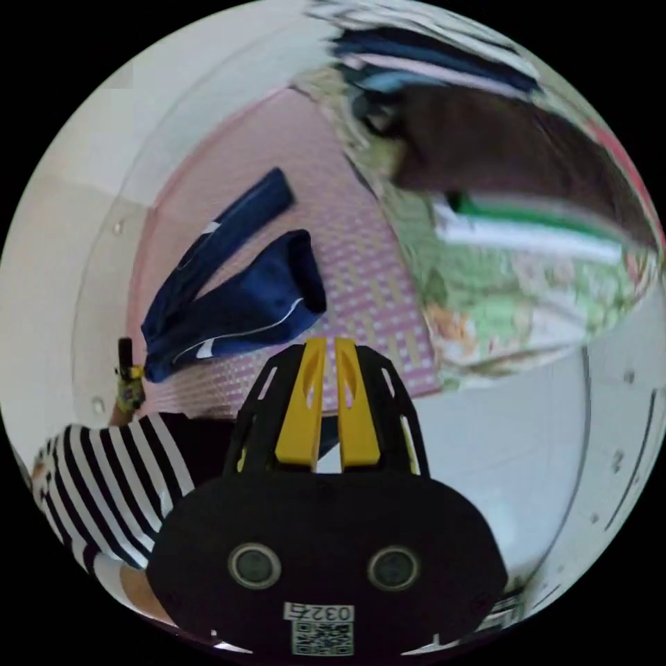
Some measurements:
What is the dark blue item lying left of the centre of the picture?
It's a pair of dark blue trousers with white stripe details.
For this photo, is the spot at pixel x=311, y=219 or the spot at pixel x=483, y=254 closer to the camera?
spot at pixel x=483, y=254
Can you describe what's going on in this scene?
A black gripper with yellow fingers is held over a pink patterned mat with dark blue trousers lying on it. Piles of folded clothes rest on a green floral cloth to the right. A person in a black and white striped top is at the lower left, and a similar-looking yellow and black device is near the left edge of the mat.
From the camera, how far is the spot at pixel x=258, y=232? Answer in cm.
42.1
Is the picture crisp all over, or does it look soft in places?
Soft and a bit blurry in places
Report the depth value at the woven mat at x=368, y=277. Answer in cm.
31.0
